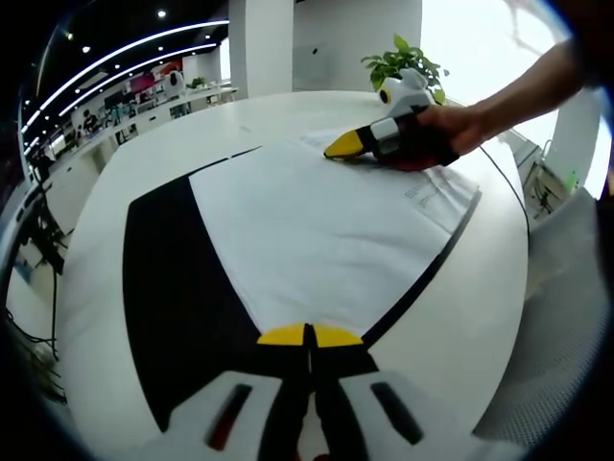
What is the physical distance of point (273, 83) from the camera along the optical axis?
2.27 metres

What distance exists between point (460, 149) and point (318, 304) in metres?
0.27

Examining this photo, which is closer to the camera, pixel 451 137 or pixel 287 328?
pixel 287 328

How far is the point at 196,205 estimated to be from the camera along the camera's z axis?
21.1 centimetres

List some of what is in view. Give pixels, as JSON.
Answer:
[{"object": "potted plant", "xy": [398, 59]}]

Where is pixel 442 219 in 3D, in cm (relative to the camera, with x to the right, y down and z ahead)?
(14.8, -1.2, 18.9)

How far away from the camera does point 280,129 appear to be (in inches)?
15.82

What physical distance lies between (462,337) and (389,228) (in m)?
0.12

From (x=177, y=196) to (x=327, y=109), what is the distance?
561mm

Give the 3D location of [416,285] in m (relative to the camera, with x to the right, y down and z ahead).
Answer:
(0.086, 0.044, 0.141)

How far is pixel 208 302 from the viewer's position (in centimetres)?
13.0

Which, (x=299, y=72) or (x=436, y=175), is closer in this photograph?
(x=436, y=175)

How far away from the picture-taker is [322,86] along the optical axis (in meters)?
2.64

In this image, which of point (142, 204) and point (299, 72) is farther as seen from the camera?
point (299, 72)

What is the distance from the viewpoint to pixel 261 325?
120 millimetres

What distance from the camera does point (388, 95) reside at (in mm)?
228

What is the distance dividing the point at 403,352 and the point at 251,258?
135mm

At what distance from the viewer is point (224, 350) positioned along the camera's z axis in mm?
106
